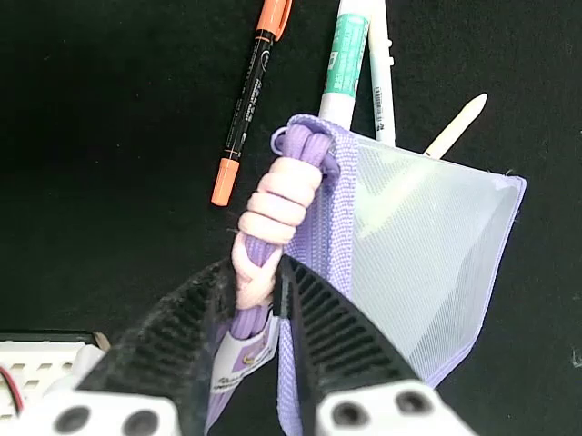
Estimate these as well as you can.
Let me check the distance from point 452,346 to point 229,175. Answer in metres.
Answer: ~0.205 meters.
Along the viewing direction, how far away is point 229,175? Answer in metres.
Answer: ~0.228 meters.
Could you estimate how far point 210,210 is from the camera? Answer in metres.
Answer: ~0.233 meters.
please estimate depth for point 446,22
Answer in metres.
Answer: ~0.291 meters.
